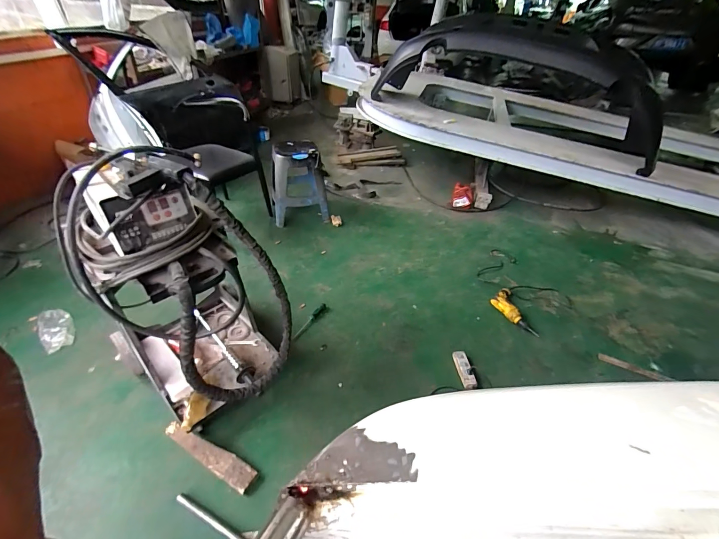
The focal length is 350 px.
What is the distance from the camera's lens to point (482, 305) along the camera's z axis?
6.163 feet

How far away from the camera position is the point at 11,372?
268 millimetres

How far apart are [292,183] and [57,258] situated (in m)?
1.53

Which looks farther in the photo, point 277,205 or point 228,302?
point 277,205

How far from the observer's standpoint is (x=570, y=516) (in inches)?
8.80

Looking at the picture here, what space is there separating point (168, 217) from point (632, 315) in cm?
237.1

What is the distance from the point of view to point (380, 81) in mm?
2471

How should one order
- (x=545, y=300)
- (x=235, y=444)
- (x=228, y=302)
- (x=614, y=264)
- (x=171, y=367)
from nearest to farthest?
(x=235, y=444) → (x=171, y=367) → (x=228, y=302) → (x=545, y=300) → (x=614, y=264)

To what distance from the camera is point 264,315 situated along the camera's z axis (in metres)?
1.80

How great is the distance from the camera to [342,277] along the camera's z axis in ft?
6.56

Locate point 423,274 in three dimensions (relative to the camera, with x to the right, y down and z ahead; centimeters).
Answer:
(38.0, 2.9, 207.7)

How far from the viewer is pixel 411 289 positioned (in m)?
1.95

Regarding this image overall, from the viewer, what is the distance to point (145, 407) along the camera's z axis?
1.30 m

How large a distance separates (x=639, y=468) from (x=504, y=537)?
98mm

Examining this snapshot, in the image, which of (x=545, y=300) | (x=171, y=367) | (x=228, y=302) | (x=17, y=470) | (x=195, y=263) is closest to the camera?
(x=17, y=470)

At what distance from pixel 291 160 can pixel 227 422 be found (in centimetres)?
158.5

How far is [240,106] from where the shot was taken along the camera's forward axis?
217.5cm

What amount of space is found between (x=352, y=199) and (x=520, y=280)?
4.650ft

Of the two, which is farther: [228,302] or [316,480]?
[228,302]

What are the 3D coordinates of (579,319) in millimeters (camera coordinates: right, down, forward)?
(1179, 269, 1867)

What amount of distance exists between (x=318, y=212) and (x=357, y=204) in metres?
0.36

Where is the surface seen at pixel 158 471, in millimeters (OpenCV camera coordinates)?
(-655, 660, 1137)

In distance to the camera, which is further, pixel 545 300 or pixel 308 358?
pixel 545 300
